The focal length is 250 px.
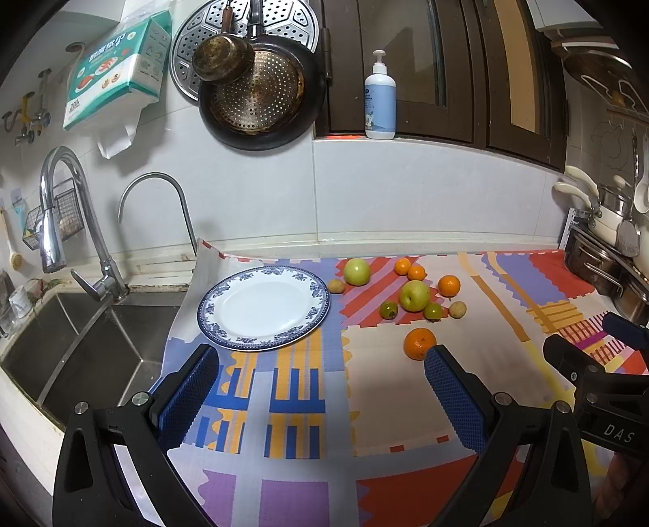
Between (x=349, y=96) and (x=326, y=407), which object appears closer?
(x=326, y=407)

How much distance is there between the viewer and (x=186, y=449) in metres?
0.188

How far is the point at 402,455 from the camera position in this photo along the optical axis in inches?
7.34

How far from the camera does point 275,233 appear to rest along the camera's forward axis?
49.8 centimetres

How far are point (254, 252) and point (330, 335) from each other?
0.257 m

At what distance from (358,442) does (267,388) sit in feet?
0.401

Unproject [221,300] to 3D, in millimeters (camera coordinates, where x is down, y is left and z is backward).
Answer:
(44, 174, -407)

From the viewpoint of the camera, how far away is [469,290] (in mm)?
408

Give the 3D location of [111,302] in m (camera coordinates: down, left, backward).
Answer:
(0.066, 0.512, -0.444)

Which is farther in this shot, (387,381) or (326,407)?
(387,381)

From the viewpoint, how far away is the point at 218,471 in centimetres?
17.2

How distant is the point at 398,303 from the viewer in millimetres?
392

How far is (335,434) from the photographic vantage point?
21.6cm

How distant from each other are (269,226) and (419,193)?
311mm

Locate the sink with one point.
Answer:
[81, 349]

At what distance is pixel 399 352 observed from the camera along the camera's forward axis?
0.305 m

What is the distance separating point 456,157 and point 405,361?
1.313 ft

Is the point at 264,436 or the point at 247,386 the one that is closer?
the point at 264,436
